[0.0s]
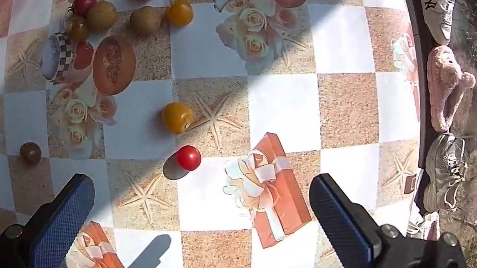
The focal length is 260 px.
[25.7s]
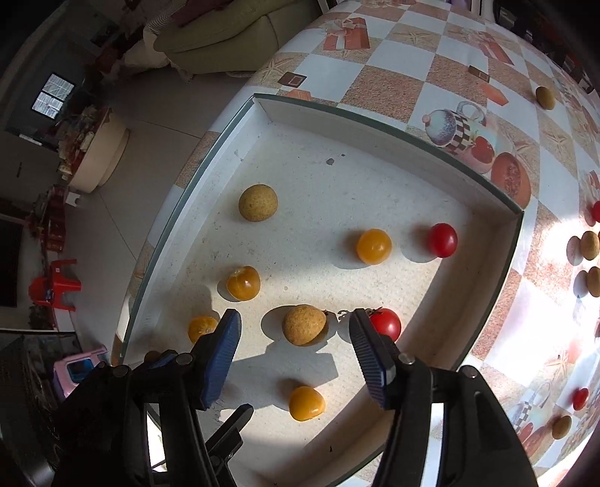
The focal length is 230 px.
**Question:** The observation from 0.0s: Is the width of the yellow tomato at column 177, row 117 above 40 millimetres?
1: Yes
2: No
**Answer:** 2: No

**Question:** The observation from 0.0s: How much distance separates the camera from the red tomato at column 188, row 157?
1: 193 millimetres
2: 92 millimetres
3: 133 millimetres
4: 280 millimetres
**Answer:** 1: 193 millimetres

